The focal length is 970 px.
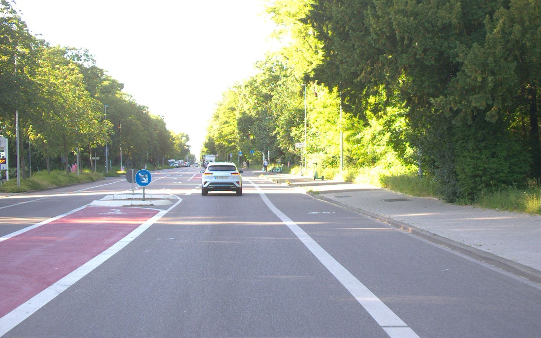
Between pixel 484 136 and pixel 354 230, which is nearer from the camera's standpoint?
pixel 354 230

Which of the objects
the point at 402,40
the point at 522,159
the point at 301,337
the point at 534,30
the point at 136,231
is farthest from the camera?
the point at 522,159

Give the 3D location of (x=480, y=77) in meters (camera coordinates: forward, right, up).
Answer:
(23.62, 5.19, 2.15)

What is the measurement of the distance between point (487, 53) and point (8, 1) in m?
25.9

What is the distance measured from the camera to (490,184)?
26883mm

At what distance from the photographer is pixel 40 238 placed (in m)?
18.9

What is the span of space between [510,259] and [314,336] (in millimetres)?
6298

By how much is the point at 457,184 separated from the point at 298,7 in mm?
51440

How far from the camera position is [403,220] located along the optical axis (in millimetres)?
22002

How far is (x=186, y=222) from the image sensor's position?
23.5 meters

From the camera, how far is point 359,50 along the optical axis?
26.2m

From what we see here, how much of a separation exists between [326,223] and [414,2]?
7031mm

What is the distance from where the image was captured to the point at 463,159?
92.9 feet

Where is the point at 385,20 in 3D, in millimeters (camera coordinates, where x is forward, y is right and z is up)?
(24272, 2934, 3624)

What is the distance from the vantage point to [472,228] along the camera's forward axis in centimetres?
1935

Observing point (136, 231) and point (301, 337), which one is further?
point (136, 231)

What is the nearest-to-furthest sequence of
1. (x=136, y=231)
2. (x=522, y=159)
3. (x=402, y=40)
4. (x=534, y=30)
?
(x=136, y=231) < (x=534, y=30) < (x=402, y=40) < (x=522, y=159)

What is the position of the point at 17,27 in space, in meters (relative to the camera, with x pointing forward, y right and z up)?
(40.36, -10.49, 5.75)

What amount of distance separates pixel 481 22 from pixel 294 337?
18504 millimetres

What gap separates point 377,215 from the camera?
2570cm

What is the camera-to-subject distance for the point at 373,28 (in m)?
27.0

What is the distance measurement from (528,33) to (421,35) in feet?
8.54
